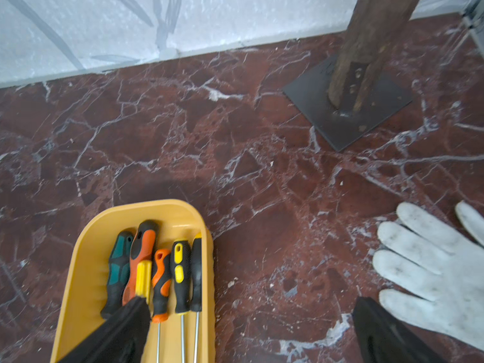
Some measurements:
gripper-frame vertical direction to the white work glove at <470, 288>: down
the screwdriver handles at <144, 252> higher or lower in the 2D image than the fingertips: higher
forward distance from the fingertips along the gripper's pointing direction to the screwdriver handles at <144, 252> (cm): 15.0
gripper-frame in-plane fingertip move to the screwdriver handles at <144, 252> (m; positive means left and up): [0.140, -0.114]
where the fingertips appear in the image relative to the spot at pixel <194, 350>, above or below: above
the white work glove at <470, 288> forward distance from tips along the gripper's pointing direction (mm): 104
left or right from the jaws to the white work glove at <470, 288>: right
